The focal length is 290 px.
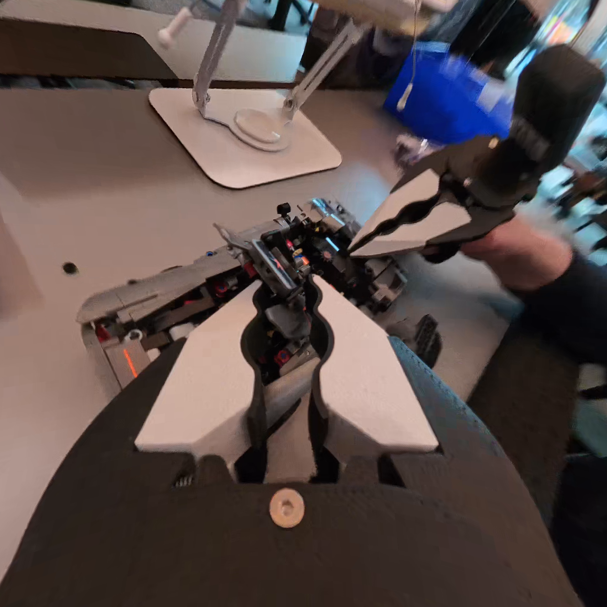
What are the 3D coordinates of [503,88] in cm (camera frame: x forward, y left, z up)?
(64.9, -42.5, 46.2)

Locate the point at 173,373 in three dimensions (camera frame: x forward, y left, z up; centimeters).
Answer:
(7.8, 3.7, -2.0)

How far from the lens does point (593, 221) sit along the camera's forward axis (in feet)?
1.842

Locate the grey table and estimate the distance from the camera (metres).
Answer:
(76, 174), 0.242 metres

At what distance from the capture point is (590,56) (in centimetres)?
17.6

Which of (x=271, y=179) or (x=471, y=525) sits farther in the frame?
(x=271, y=179)

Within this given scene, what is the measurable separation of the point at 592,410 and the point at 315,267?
2.053 feet

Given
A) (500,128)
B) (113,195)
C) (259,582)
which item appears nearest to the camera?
(259,582)

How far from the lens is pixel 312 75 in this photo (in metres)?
0.379

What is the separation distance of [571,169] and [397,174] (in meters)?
1.460

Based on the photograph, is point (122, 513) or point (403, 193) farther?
point (403, 193)

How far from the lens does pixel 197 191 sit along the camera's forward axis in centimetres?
29.1

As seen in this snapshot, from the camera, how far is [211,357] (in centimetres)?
8.4

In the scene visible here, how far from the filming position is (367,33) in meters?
0.513

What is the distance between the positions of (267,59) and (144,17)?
193 millimetres

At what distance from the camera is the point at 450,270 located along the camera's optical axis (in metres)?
0.415

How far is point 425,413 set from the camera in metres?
0.071

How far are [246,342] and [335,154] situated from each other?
422 millimetres
